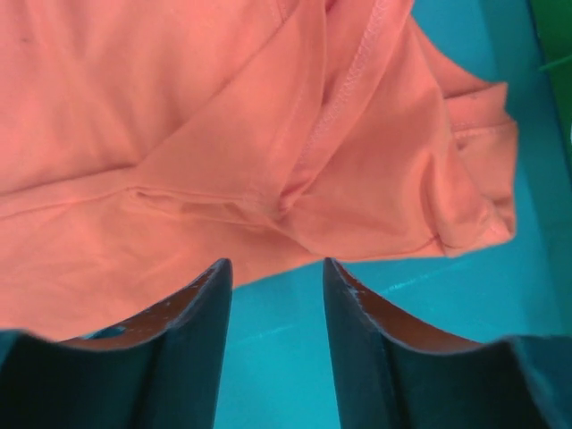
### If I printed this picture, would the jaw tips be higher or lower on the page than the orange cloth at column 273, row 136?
lower

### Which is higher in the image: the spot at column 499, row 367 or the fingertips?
the fingertips

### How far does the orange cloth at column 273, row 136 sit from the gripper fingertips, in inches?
roughly 3.1 inches

